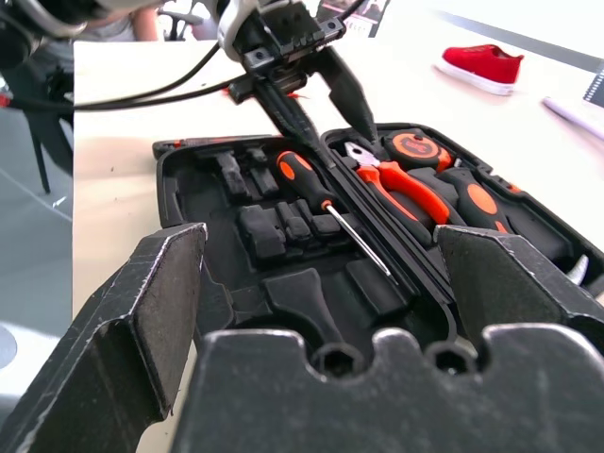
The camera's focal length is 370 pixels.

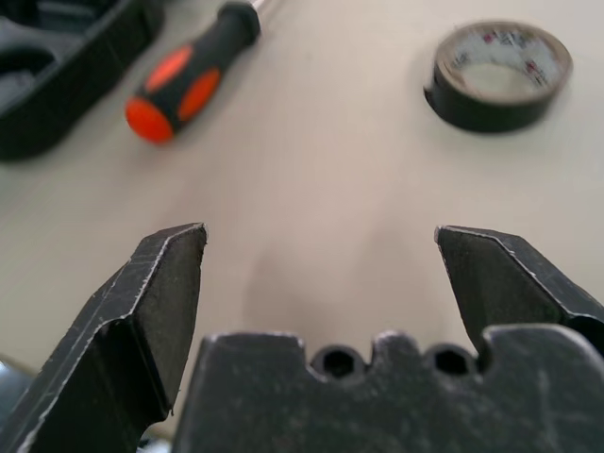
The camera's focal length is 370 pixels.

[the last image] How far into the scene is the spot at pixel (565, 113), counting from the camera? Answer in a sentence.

I'd say 15 centimeters.

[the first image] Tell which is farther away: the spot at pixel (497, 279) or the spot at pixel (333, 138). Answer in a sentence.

The spot at pixel (333, 138), it's more distant.

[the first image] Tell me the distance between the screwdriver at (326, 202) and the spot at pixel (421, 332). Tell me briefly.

Looks like 11 centimeters.

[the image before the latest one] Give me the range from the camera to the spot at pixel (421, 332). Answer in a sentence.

Its depth is about 21 centimeters.

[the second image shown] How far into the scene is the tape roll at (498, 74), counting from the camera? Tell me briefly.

16 centimeters, roughly.

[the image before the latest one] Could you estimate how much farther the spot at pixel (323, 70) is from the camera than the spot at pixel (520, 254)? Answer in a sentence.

I'd say 22 centimeters.

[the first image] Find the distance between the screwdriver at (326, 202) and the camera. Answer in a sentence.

It's roughly 27 centimeters from the lens.

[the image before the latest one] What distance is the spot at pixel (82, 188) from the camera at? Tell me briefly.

Looks like 31 centimeters.

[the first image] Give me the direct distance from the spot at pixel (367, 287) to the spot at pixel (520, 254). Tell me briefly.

Somewhere around 16 centimeters.

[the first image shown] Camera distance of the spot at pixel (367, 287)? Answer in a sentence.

I'd say 23 centimeters.

